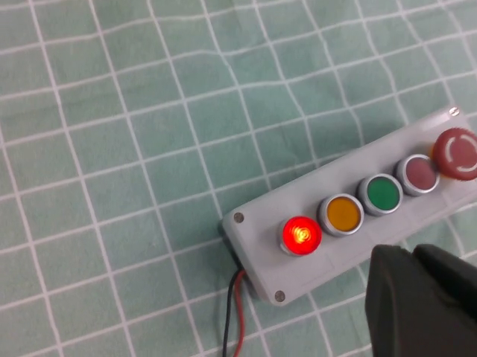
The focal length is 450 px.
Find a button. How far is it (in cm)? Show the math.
Pixel: (455, 152)
Opposite edges: (454, 128), (454, 178)
Apparent span = 178 - 128 = 50 px
Real span ~ 3.6 cm
Depth = focal length * real span / apparent span = 450 * 3.6 / 50 = 32.4 cm
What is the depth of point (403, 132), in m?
0.334
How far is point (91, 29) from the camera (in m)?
0.383
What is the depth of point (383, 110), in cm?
40.8
